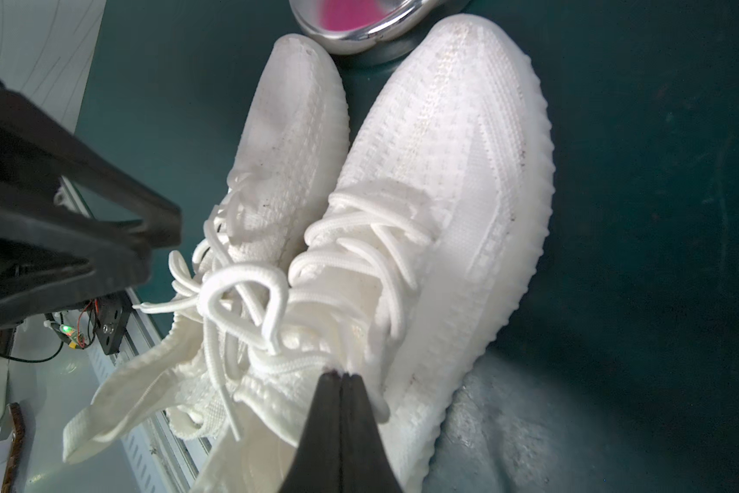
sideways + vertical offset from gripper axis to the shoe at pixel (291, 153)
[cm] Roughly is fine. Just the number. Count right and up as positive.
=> [-2, +5]
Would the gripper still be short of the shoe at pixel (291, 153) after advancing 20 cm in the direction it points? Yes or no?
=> No
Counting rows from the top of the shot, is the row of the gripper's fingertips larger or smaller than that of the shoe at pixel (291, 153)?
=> Larger
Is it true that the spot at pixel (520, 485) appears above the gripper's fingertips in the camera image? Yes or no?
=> No
